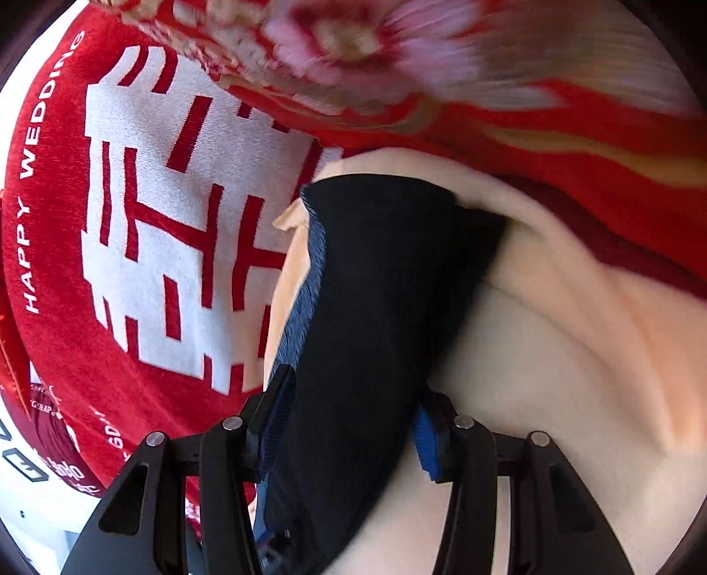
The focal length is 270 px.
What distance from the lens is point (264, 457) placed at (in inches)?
2.80

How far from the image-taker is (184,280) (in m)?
0.261

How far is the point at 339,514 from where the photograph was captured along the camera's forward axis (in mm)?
103

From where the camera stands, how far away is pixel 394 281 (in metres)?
0.108

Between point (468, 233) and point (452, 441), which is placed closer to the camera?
point (452, 441)

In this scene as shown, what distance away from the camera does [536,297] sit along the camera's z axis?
3.36 inches

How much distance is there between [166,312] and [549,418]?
0.345m

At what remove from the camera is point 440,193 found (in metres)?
0.107

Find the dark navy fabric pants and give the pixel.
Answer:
[379,283]

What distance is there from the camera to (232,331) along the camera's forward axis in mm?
298

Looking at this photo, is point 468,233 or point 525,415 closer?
point 525,415

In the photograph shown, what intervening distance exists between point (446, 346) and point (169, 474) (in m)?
0.116

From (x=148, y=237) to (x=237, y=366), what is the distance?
0.631 feet

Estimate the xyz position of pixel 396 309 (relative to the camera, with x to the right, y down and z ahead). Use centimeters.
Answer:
(2.0, 0.4, 10.7)

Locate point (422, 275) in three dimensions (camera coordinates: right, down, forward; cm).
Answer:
(3.0, -1.0, 10.5)

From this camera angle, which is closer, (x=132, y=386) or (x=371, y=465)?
(x=371, y=465)

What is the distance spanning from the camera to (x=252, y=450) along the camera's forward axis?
0.070m

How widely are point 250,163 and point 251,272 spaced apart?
116 mm
